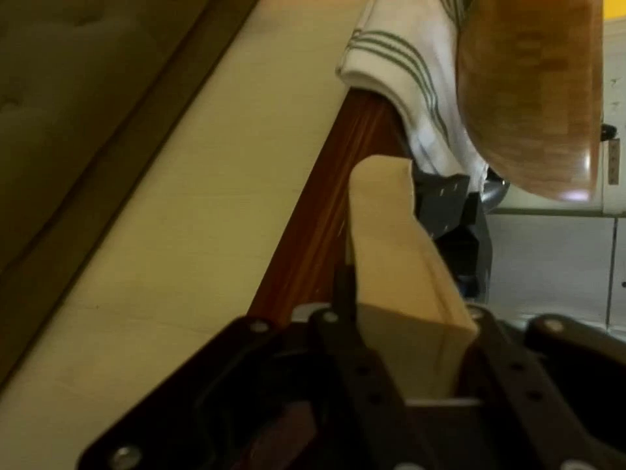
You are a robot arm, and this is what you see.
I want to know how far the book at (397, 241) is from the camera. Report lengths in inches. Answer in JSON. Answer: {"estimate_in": 7}
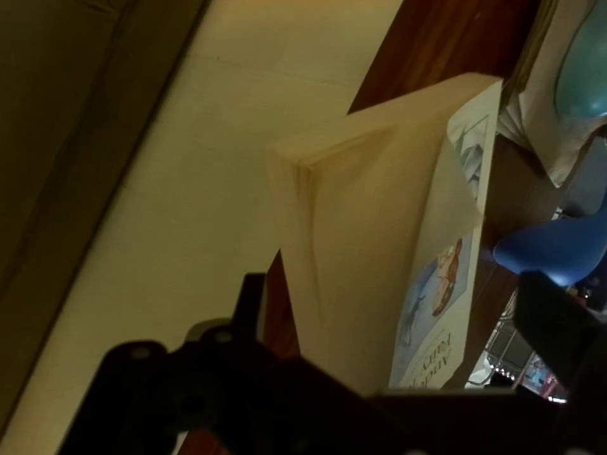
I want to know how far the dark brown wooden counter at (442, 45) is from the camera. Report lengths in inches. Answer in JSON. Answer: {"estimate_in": 9}
